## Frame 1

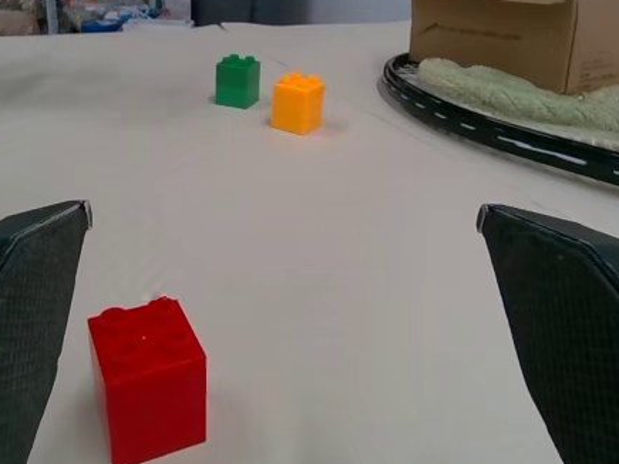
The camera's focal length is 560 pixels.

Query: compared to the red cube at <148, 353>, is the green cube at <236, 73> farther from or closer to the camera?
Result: farther
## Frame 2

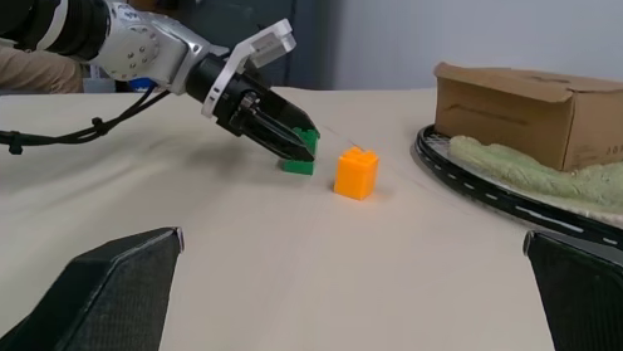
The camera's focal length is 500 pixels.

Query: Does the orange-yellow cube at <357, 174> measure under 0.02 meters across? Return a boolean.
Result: false
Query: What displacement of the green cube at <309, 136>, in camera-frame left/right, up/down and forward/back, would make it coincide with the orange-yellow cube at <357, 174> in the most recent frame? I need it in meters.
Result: right 0.046, down 0.041, back 0.039
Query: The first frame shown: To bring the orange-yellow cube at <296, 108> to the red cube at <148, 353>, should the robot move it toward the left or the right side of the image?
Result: left
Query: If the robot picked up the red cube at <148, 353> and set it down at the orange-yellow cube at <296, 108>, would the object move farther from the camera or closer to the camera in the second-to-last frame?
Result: farther
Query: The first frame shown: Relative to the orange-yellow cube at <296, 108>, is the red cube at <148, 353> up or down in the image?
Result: down
